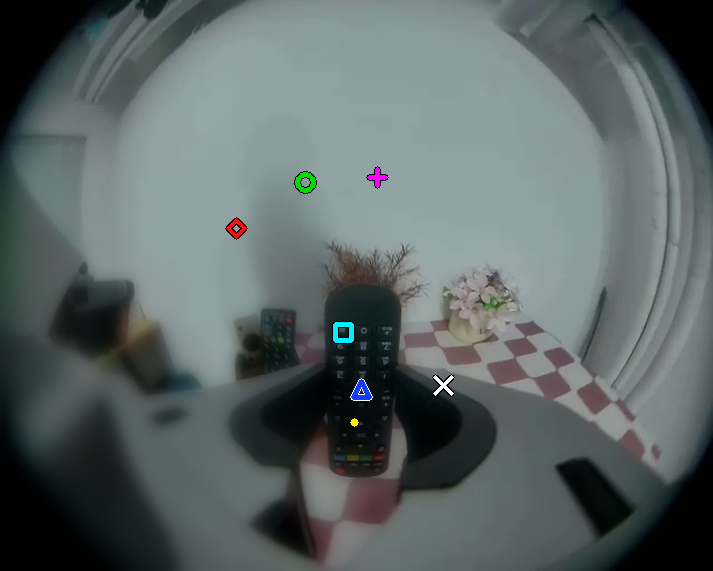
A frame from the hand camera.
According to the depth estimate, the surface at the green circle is sixteen inches from the camera.
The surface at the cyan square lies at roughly three inches from the camera.
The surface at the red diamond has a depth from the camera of eighteen inches.
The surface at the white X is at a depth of two inches.
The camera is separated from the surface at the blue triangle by three inches.
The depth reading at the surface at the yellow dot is three inches.
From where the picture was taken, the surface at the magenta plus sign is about fifteen inches away.
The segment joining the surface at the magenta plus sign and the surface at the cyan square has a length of seventeen inches.
